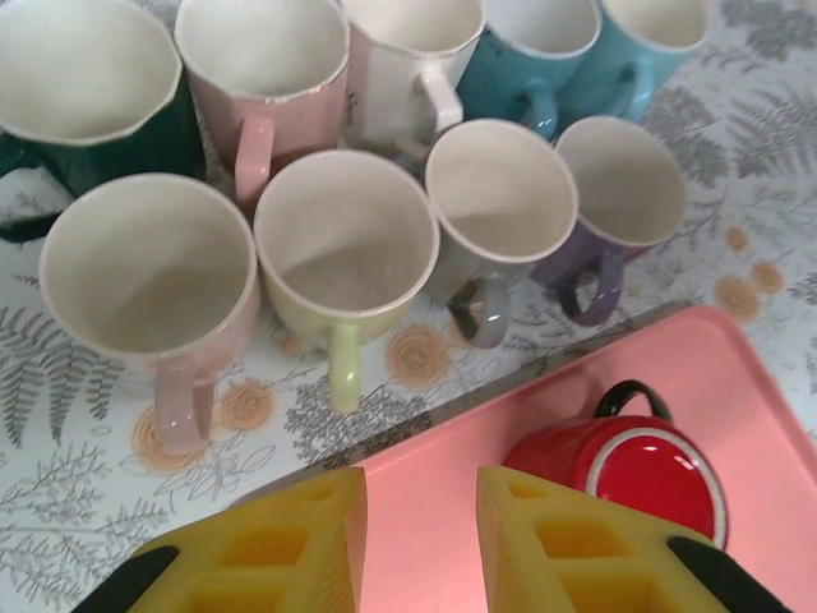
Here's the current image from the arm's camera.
Question: If I push the red mug at pixel (631, 460) from its right side, will it move away from the centre or toward the centre of the photo?
Answer: Toward the centre.

Question: A mislabeled point sits on the pink mug at pixel (264, 63) although it was supposed to mark the red mug at pixel (631, 460). Is the mistake an offset to the left or right?
Answer: Left.

Question: If the photo is rotated 180 degrees, on which side of the pink mug at pixel (264, 63) does the white mug at pixel (404, 63) appear, left or right?
Answer: Left.

